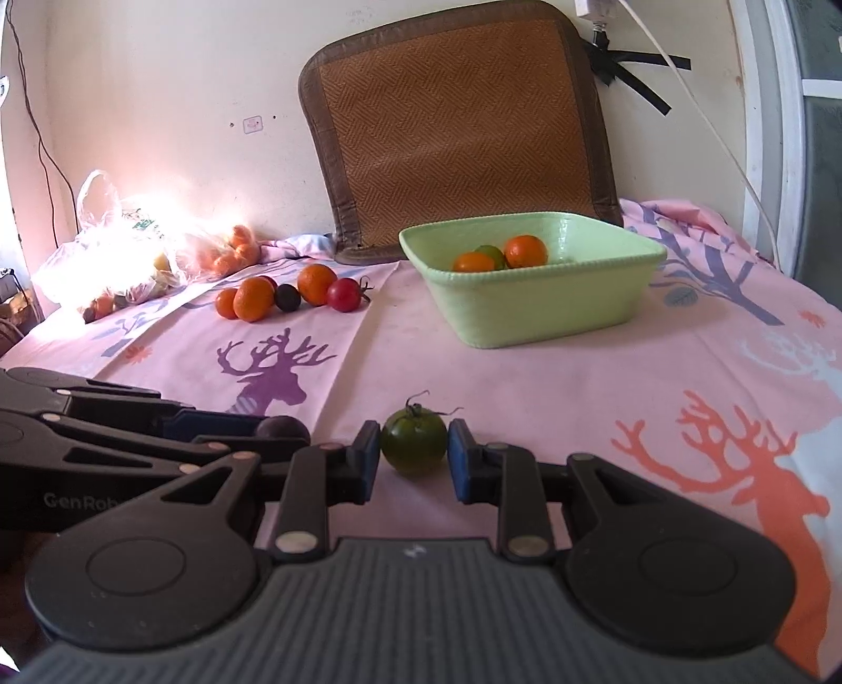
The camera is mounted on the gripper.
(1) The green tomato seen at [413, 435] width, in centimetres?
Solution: 2.6 centimetres
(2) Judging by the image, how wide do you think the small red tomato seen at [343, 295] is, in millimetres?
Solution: 29 millimetres
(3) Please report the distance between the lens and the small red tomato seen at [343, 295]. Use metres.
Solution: 0.310 metres
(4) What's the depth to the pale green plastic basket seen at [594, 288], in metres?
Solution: 0.213 metres
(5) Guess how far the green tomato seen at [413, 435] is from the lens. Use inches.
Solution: 5.4 inches
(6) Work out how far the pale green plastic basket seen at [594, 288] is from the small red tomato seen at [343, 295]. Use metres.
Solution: 0.189 metres
